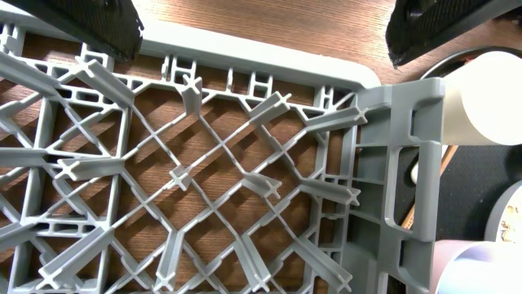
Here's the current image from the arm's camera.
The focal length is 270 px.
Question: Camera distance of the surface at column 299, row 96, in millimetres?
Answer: 258 mm

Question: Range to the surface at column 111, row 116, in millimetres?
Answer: 219 mm

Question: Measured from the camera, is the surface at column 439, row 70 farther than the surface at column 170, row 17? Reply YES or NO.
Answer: YES

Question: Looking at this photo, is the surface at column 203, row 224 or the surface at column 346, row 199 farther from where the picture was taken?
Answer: The surface at column 203, row 224

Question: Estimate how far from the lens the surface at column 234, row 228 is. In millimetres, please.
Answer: 240 mm

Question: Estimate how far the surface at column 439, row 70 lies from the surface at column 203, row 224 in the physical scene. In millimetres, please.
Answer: 306 mm

